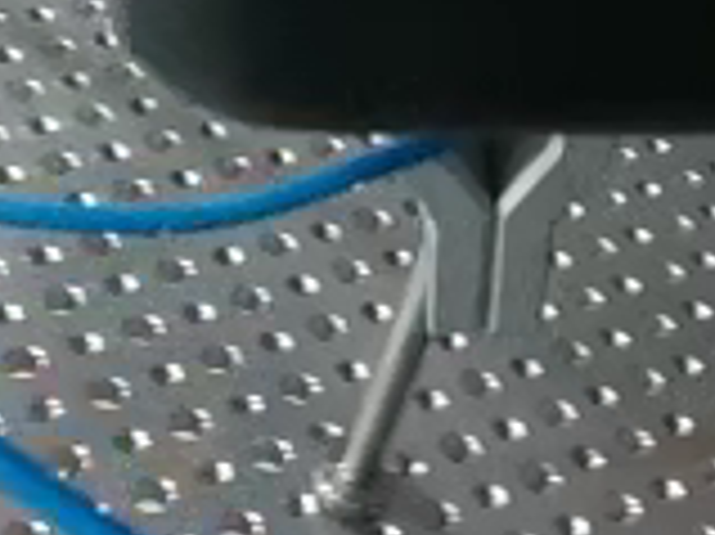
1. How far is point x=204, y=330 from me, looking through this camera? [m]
0.326
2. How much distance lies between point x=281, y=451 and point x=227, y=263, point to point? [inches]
2.3
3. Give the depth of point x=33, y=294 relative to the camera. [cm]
32.3
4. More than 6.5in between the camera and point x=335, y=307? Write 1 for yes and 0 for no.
1
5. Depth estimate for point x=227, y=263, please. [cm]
34.8
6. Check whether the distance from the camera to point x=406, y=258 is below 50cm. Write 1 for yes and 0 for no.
1
